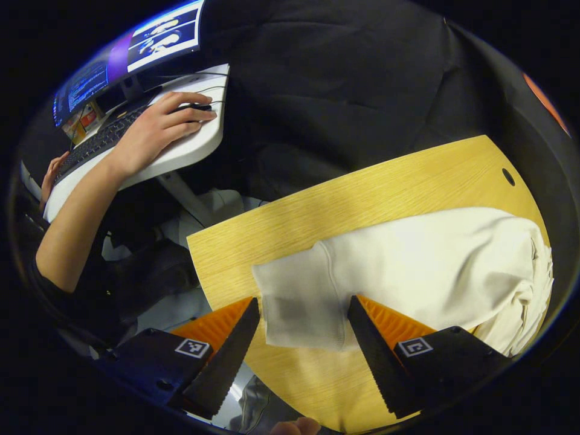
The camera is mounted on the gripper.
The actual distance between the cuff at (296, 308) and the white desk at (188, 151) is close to 8.8 in.
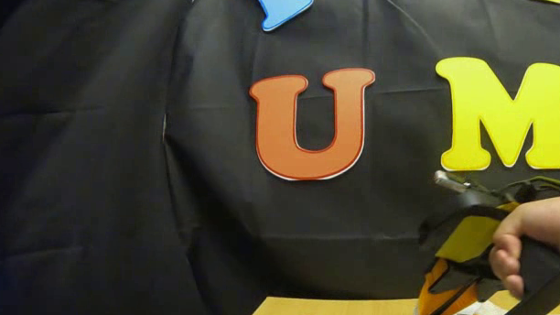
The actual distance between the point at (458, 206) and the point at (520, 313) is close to 3.9 in.
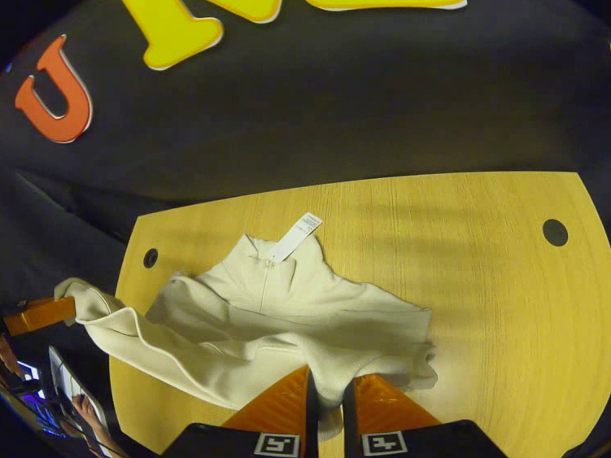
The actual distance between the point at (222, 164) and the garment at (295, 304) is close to 12.2 in.
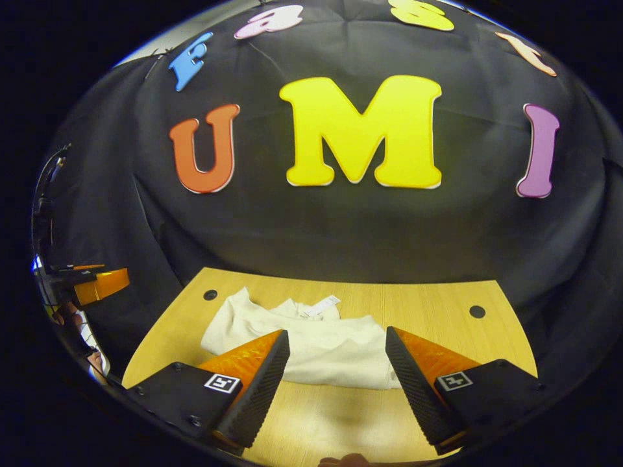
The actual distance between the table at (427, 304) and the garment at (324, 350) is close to 13.1 in.
